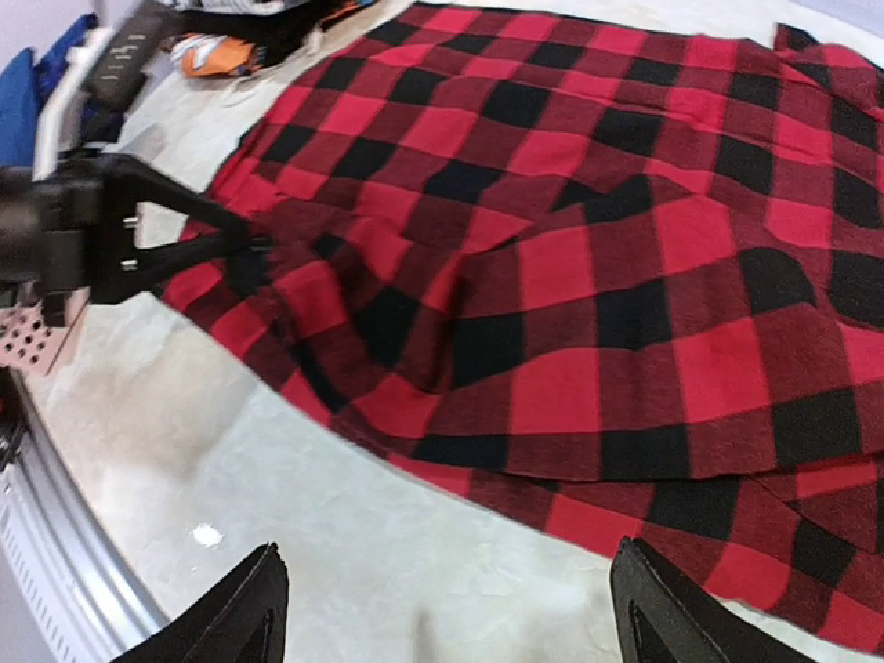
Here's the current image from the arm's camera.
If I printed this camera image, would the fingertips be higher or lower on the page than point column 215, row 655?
Higher.

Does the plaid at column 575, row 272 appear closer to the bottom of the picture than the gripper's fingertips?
No.

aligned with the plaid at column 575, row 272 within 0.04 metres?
No.

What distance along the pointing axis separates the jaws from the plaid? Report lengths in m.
0.165 metres.

